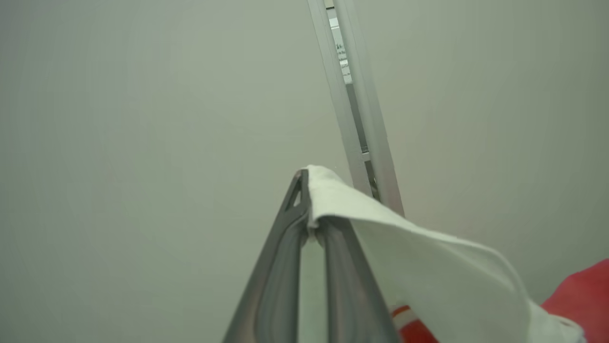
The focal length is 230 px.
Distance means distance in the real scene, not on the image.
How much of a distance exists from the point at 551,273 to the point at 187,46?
0.844 meters

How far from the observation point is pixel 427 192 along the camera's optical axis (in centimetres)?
44.3

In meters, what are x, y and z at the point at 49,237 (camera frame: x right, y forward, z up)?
(-0.456, 0.386, -0.131)

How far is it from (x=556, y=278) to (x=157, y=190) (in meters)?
0.811

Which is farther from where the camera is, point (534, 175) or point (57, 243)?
point (534, 175)

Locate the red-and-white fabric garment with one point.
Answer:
[427,266]

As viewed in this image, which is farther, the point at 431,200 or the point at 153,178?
the point at 431,200

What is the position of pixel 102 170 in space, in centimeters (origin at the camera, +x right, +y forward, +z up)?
(-35.7, 39.5, -1.2)

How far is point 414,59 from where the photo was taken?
444 millimetres

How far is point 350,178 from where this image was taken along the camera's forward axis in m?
0.434

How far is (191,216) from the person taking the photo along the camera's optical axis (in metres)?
0.410

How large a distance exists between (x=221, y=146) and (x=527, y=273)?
0.653 metres

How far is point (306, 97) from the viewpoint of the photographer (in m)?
0.425

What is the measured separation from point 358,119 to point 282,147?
154 mm

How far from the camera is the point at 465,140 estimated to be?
448 millimetres

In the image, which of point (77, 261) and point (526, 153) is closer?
point (77, 261)

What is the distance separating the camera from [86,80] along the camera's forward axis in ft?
1.280

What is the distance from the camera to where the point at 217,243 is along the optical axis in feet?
1.358
